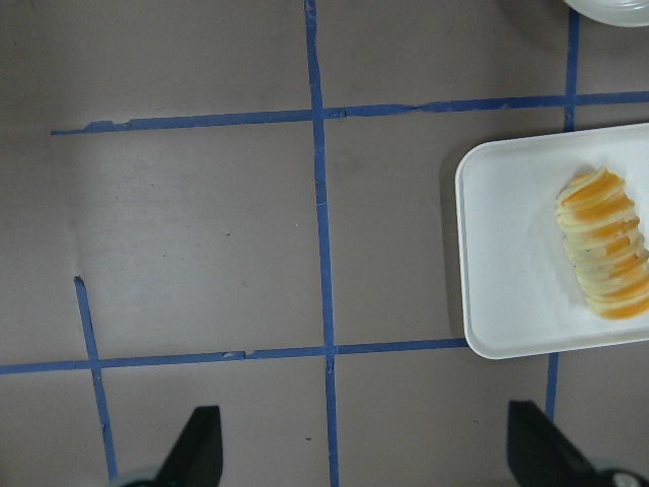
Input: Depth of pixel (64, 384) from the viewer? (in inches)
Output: 19.4
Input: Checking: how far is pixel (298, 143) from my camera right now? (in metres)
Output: 0.443
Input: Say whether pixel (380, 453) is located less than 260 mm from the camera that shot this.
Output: No.
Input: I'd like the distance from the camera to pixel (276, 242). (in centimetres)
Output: 46.4
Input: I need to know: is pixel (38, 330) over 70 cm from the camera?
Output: No.
